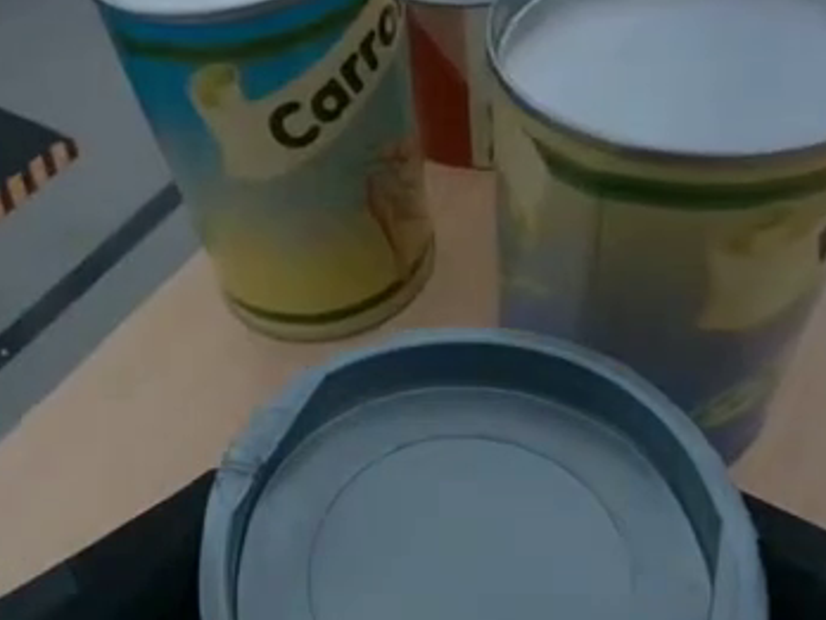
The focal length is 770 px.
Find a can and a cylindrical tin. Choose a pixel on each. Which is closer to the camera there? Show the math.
Can: pixel (255, 29), depth: about 14.4 cm
Cylindrical tin: pixel (483, 580), depth: about 8.9 cm
Depths: 8.9 < 14.4
Answer: cylindrical tin
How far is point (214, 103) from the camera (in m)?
0.156
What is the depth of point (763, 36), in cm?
12.2
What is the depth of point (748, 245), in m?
0.116
